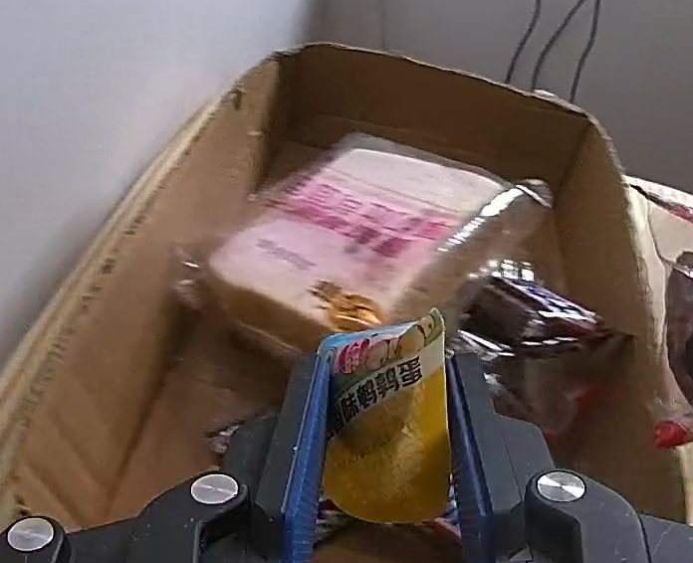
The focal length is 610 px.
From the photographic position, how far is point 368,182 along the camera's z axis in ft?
0.80

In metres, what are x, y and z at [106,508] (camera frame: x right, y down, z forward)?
(-0.077, 0.074, 0.177)

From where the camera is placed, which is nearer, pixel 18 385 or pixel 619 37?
pixel 18 385

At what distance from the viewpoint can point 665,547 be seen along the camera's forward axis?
71 mm

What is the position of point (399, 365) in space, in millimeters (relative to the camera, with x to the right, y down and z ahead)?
(10, 15, 111)

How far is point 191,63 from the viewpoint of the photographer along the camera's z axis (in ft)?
1.14

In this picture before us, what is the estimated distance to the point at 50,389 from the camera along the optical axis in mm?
146

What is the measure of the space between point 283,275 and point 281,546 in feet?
0.42

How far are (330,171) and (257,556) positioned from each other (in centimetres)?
19.6

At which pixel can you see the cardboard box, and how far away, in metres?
(608, 191), 0.254 metres

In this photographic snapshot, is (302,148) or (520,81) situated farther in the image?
(520,81)

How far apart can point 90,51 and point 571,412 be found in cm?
24.1

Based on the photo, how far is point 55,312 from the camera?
9.41 inches

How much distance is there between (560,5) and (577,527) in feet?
2.09

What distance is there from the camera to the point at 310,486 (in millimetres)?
92

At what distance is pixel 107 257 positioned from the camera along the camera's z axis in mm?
179

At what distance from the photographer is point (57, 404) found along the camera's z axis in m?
0.15

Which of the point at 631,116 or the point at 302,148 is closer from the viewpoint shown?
the point at 302,148
